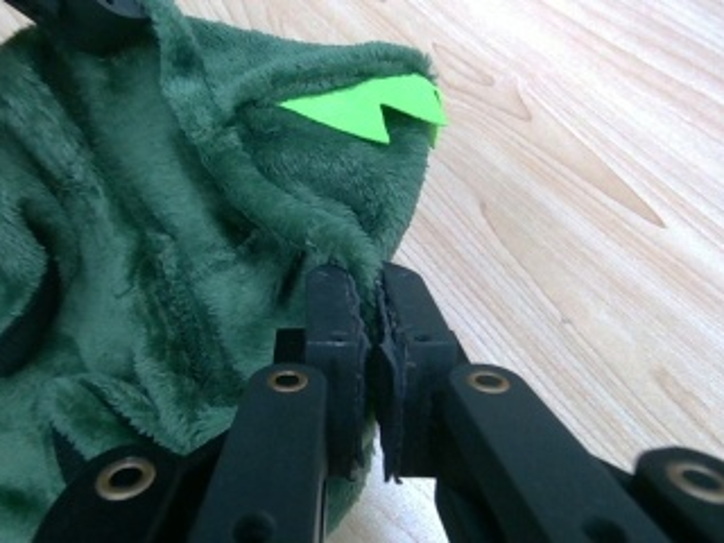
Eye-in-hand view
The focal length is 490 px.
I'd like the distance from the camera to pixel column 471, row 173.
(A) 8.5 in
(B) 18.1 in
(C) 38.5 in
A
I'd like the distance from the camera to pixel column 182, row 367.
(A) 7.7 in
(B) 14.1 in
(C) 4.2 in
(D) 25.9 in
C
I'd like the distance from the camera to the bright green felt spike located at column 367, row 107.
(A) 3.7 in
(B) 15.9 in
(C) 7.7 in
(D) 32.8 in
A
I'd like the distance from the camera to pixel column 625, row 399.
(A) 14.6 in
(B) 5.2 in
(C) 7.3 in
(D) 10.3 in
C
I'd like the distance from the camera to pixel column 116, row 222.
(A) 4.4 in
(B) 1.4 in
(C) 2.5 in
A
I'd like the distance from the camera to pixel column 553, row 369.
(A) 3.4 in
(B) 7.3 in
B
